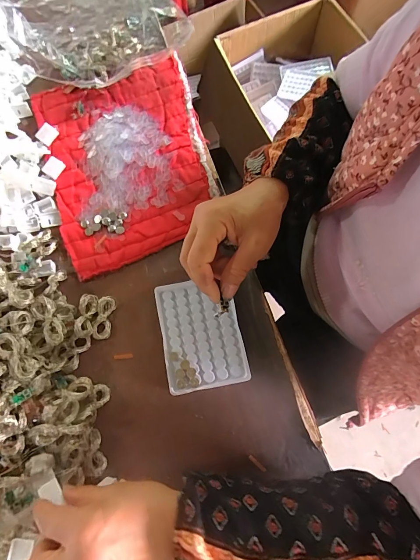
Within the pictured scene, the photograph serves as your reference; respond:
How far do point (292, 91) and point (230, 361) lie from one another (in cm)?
73.4

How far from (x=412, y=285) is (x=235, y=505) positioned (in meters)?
0.23

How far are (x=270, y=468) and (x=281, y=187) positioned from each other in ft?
0.97

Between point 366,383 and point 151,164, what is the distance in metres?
0.40

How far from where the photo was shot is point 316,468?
0.34 meters

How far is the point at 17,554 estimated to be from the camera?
0.923 feet

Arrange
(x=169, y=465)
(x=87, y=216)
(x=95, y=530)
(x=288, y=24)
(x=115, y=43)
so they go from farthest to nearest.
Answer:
(x=288, y=24)
(x=115, y=43)
(x=87, y=216)
(x=169, y=465)
(x=95, y=530)

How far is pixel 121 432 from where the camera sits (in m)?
0.36

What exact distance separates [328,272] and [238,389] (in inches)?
8.00

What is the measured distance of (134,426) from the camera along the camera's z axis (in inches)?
14.18

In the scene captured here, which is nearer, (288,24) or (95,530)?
(95,530)

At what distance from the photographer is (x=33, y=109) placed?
476mm

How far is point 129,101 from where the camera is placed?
473mm

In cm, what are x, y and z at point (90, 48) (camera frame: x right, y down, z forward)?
(-17.8, -34.5, 47.4)

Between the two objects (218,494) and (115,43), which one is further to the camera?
(115,43)

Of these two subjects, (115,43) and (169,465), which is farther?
(115,43)

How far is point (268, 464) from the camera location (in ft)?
1.14

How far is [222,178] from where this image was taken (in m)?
0.85

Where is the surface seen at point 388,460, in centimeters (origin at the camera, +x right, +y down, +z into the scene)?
(53.0, 53.7, 94.5)

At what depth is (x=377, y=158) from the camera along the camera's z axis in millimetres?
253

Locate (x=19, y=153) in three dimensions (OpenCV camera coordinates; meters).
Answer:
(-0.264, -0.176, 0.441)

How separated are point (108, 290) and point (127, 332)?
0.06 metres

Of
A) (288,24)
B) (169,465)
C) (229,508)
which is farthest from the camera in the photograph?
(288,24)
